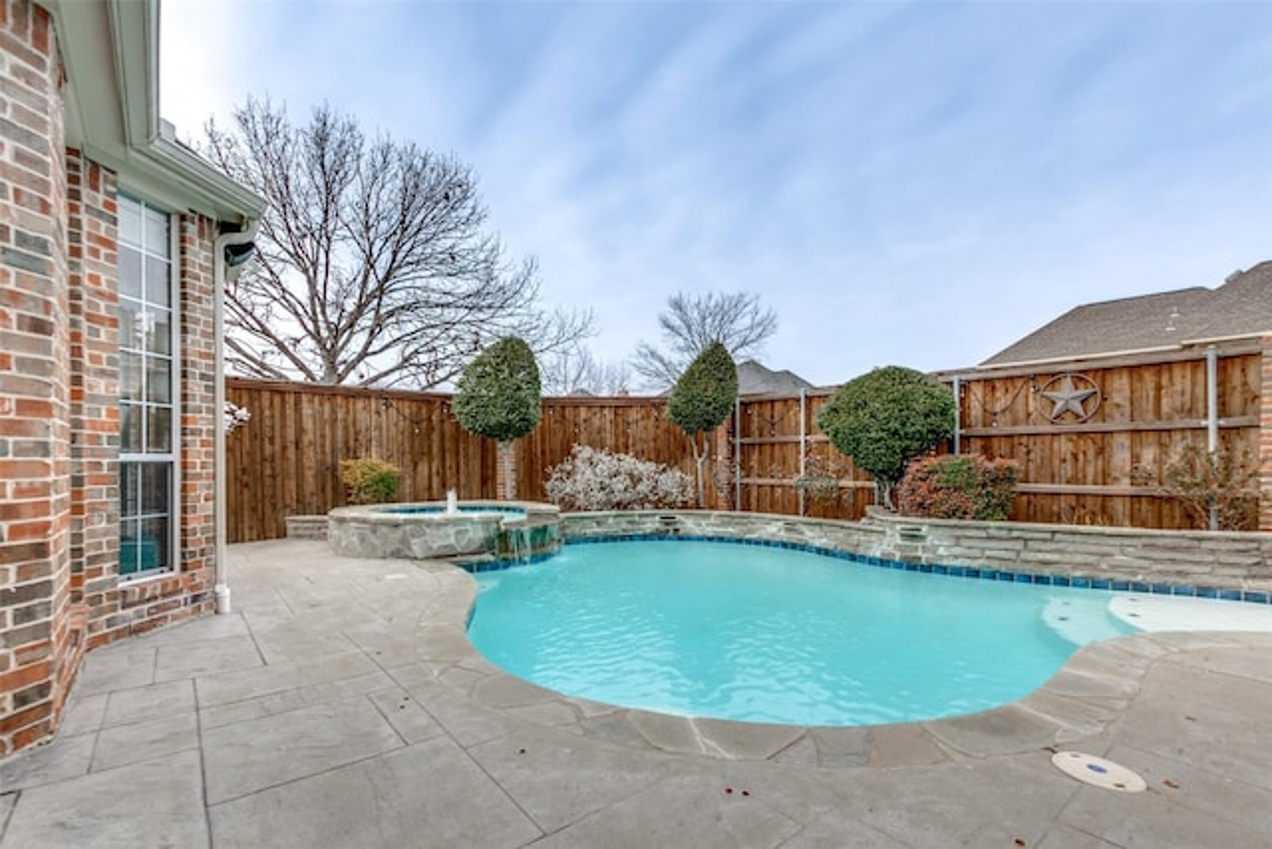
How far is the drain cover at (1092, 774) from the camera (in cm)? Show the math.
Opposite edges: (1050, 758), (1147, 785)
Physical size ≈ 35.0 cm
Size in the image = √((1147 - 1050)² + (785 - 758)²) = 101 px
Focal length ≈ 590 px
Depth = focal length × physical size / size in the image = 590 × 35.0 / 101 = 204.5 cm
